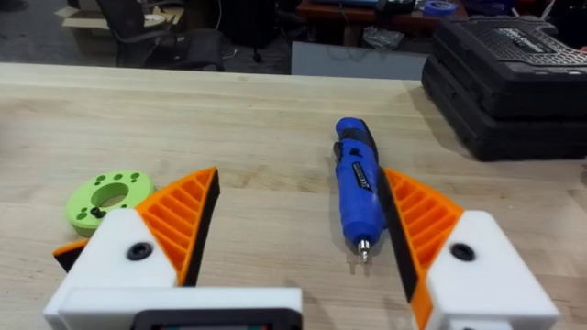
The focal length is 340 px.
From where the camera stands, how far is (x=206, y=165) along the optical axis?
1.449 ft

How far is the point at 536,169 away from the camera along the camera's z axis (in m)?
0.444

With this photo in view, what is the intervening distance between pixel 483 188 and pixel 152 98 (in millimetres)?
523

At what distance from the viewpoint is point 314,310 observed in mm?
294

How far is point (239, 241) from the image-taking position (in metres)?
0.349

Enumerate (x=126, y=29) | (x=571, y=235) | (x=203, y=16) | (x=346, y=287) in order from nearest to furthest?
(x=346, y=287), (x=571, y=235), (x=126, y=29), (x=203, y=16)

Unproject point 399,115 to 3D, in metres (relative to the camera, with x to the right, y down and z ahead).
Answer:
(0.165, -0.073, 0.543)

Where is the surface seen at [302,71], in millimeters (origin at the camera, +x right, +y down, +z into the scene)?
(22, -425, 1595)

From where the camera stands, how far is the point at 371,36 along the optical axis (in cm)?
146.2

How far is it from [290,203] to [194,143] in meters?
0.179

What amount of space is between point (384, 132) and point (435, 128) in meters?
0.080

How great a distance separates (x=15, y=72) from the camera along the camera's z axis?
0.640 m

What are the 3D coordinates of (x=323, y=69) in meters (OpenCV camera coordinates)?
(0.120, -0.425, 1.563)

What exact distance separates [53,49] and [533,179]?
11.057 ft

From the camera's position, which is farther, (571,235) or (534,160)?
(534,160)

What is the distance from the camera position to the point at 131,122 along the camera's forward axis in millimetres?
516

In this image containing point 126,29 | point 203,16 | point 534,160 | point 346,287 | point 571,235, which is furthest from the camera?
point 203,16

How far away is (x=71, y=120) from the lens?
0.518 metres

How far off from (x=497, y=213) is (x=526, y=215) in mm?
32

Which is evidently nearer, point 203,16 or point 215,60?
point 215,60

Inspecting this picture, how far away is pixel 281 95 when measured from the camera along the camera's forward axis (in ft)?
1.923

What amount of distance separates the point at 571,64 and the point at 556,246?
0.221 meters

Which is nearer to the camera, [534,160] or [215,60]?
[534,160]
